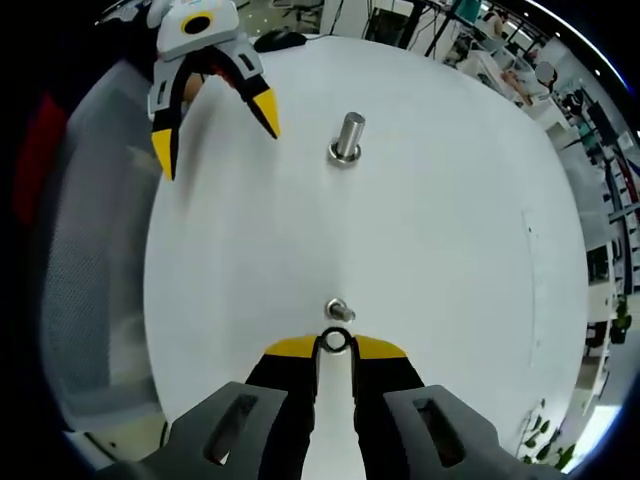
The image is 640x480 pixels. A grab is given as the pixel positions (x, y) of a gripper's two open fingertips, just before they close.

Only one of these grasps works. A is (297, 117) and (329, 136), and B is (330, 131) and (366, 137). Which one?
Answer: B

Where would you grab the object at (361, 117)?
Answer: [[333, 132], [363, 146]]

